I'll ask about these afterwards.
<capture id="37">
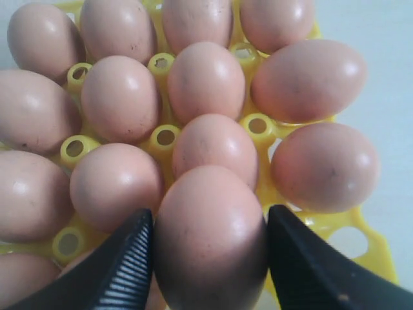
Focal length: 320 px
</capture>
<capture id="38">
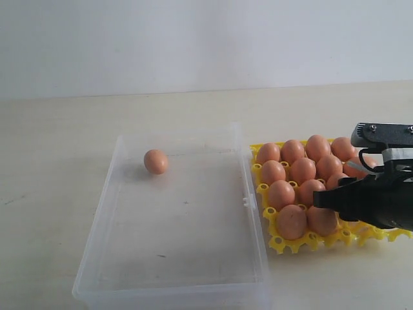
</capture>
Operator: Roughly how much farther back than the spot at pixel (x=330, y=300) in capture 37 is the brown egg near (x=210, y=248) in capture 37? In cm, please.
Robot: 2.9
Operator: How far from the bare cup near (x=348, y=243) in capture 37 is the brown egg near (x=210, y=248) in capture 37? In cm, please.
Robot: 12.5
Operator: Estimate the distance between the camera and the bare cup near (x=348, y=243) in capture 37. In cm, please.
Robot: 18.5
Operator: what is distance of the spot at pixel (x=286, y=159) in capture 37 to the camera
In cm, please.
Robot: 13.5
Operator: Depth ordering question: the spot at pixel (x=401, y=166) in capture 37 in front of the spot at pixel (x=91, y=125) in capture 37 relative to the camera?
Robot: No.
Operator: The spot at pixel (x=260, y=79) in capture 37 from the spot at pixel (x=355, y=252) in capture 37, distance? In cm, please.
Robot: 11.2
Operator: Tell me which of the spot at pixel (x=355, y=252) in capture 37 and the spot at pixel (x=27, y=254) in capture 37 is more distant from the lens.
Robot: spot at pixel (x=355, y=252) in capture 37
